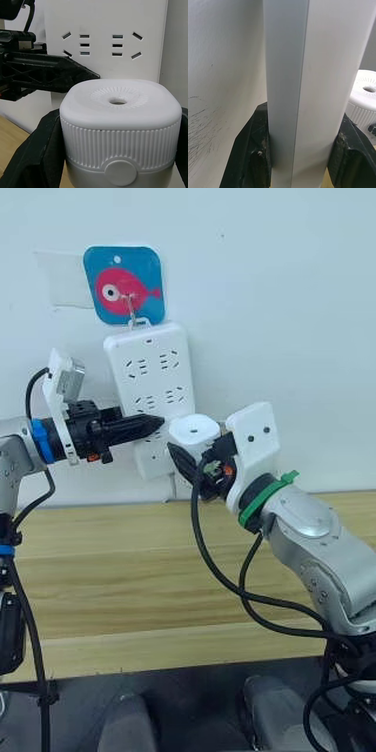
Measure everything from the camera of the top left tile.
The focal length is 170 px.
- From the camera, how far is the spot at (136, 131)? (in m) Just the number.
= 0.062
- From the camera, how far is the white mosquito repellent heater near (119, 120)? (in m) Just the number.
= 0.063
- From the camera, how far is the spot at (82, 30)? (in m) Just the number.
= 0.115
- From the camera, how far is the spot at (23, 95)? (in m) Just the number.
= 0.142
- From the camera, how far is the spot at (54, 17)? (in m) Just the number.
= 0.116
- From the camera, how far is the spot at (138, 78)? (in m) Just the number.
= 0.117
